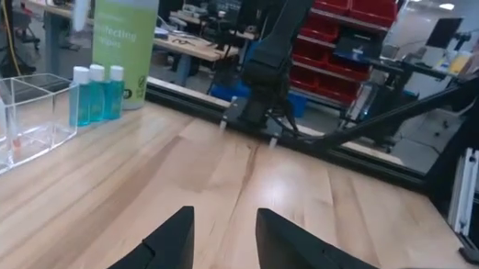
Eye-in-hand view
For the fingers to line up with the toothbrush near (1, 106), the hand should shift 22.0 centimeters left.
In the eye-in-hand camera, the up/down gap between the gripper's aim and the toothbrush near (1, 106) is 0.9 centimeters up.
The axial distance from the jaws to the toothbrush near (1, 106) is 22.2 centimeters.
